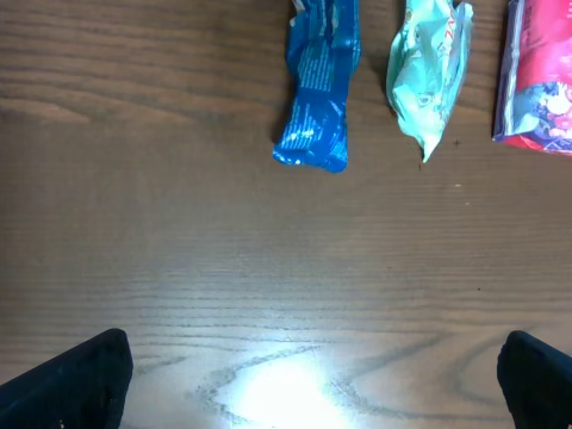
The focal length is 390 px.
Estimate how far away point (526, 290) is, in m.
0.341
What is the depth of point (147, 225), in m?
0.289
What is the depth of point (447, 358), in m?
0.332
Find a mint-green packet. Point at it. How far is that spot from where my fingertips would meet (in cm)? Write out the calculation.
Where the fingertips would meet: pixel (309, 352), depth ≈ 9.5 cm
Mint-green packet: pixel (433, 39), depth ≈ 27.8 cm
Forward = object depth - fingertip depth = 27.8 - 9.5 = 18.3 cm
Right of the fingertips ≈ 8.7 cm
Down from the fingertips ≈ -16.0 cm
Distance = √(forward² + right² + down²) = √(18.3² + 8.7² + (-16.0)²) = 25.8 cm
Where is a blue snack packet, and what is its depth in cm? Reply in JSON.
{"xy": [324, 33], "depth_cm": 27.6}
